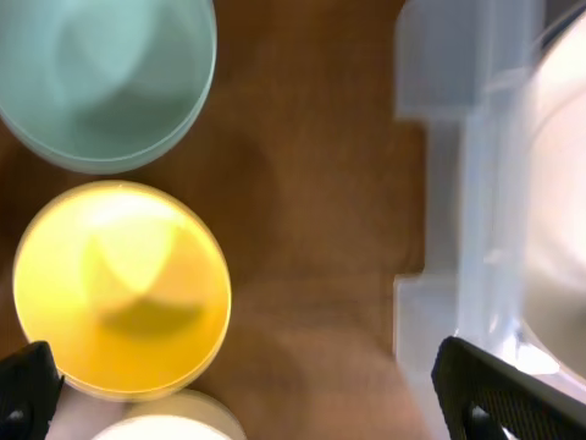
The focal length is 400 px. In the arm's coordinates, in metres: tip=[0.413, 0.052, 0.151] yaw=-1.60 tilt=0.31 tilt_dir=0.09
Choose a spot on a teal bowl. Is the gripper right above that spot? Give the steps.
Teal bowl: at (97, 73)
Spot straight below the gripper: (258, 235)
Offset right in the picture: about -0.098 m
Offset up in the picture: about 0.098 m
Picture right, in the arm's axes = (cos(yaw), sin(yaw)) = (cos(-1.60), sin(-1.60)) = (-0.029, -1.000)
Picture up, in the arm's axes = (-sin(yaw), cos(yaw)) = (1.000, -0.029)
Move = offset right * picture right + offset up * picture up = -0.098 * (-0.029, -1.000) + 0.098 * (1.000, -0.029) = (0.101, 0.095) m
New position = tip + move = (0.413, 0.052) + (0.101, 0.095) = (0.514, 0.147) m
Distance to move = sqrt(0.101^2 + 0.095^2) = 0.139 m
Lined up (within 0.02 m)? 0.139 >= 0.02, so no
